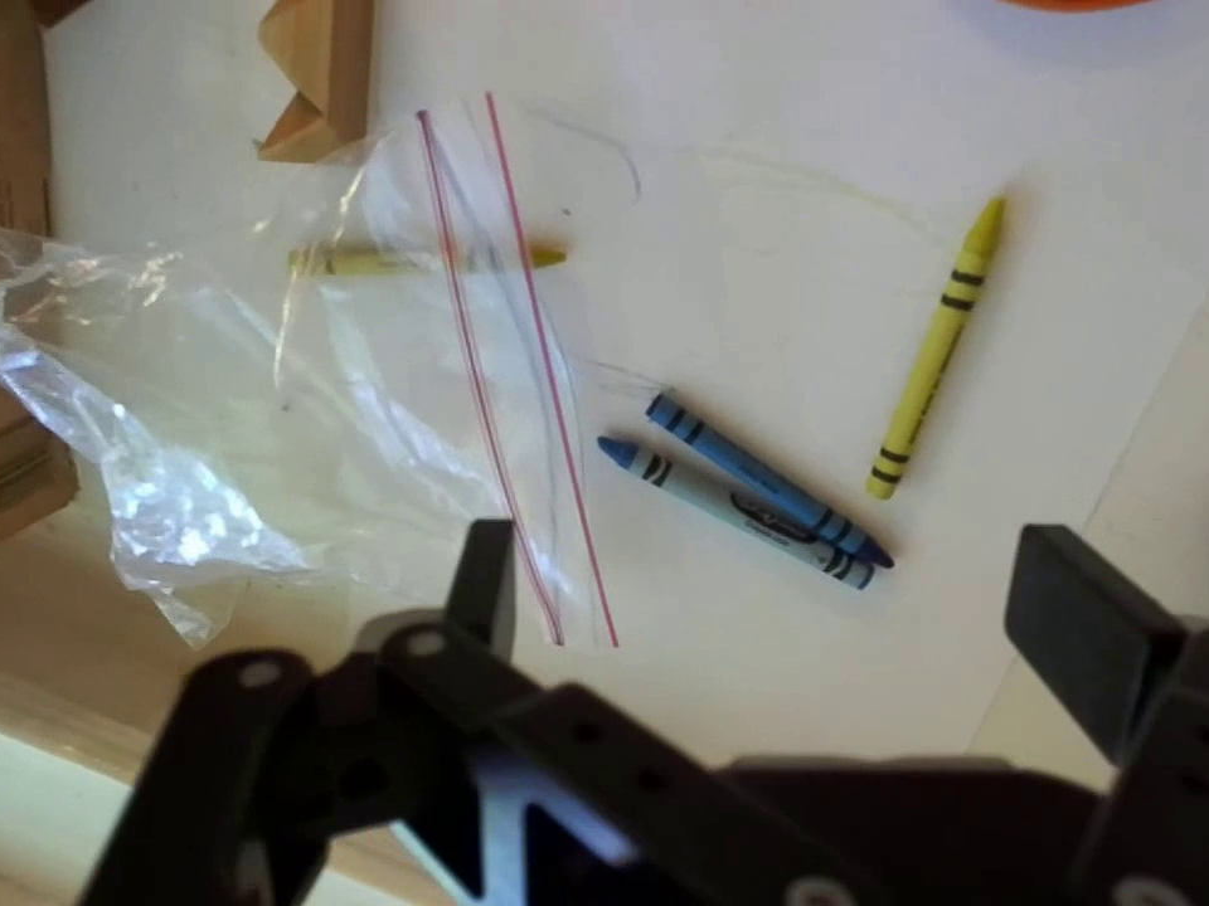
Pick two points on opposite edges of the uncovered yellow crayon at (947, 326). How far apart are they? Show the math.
Physical size ≈ 8.5 cm
Edges: (878, 498), (1000, 197)
Size in the image = √((1000 - 878)² + (498 - 197)²) = 325 px
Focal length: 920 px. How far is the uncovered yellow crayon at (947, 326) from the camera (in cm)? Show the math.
Distance from the camera = focal length · physical size / size in the image = 920 · 8.5 / 325 = 24.1 cm
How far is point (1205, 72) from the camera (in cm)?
20.1
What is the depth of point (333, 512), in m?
0.320
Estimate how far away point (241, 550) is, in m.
0.329
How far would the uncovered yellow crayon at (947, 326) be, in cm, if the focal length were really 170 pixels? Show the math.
Distance from the camera = focal length · physical size / size in the image = 170 · 8.5 / 325 = 4.4 cm
